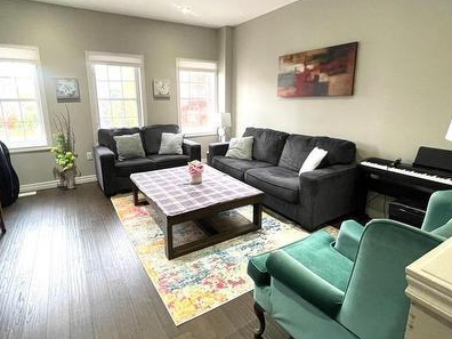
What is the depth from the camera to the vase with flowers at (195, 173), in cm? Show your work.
Opposite edges: (195, 160), (195, 184)
Actual size parallel to the image plane ≈ 26.7 cm
Size in the image = 184 − 160 = 24 px
Focal length ≈ 250 px
Depth = focal length × actual size ÷ size in the image = 250 × 26.7 ÷ 24 = 278.1 cm
